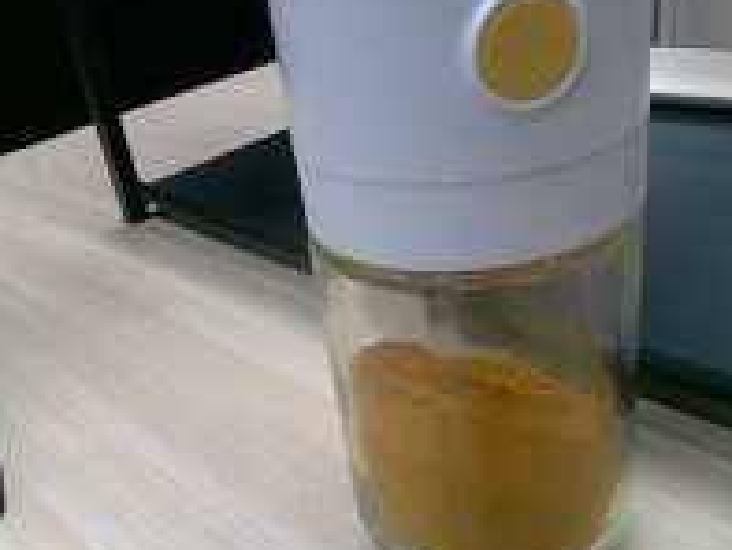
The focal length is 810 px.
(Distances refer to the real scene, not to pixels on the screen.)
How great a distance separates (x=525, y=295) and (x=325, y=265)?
3.4 cm

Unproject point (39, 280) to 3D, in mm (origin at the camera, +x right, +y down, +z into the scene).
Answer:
(-139, 2, 334)

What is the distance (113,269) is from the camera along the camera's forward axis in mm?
335

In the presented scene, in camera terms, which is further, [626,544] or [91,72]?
[91,72]

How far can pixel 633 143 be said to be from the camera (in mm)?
128

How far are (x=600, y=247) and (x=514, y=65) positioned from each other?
1.34 inches

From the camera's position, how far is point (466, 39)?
109mm

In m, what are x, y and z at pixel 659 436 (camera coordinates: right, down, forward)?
(0.073, 0.041, 0.207)

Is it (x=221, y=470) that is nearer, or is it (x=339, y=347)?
(x=339, y=347)

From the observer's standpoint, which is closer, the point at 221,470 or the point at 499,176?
the point at 499,176

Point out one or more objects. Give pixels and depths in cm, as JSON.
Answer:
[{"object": "spice jar", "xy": [477, 250], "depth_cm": 12.3}]

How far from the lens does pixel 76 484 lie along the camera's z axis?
0.21 m

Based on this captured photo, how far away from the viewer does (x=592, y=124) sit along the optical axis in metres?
0.12

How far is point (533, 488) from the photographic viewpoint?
0.476ft

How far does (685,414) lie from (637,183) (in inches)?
3.99

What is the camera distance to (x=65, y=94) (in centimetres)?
132.8

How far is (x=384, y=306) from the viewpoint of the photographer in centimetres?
13.2

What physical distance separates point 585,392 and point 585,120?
0.05 m
